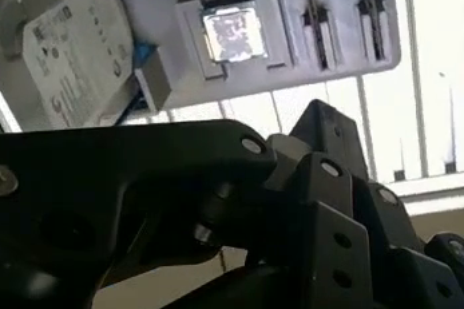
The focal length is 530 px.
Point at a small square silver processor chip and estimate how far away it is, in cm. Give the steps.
Position in the image: (233, 27)
Opposite edges: (228, 7), (239, 60)
Size in pixels = √((239 - 228)² + (60 - 7)²) = 54 px
True size ≈ 3.4 cm
Depth = focal length × true size / size in pixels = 530 × 3.4 / 54 = 33.4 cm
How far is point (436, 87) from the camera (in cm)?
37.6
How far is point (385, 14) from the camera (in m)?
0.33
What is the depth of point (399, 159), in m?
0.41
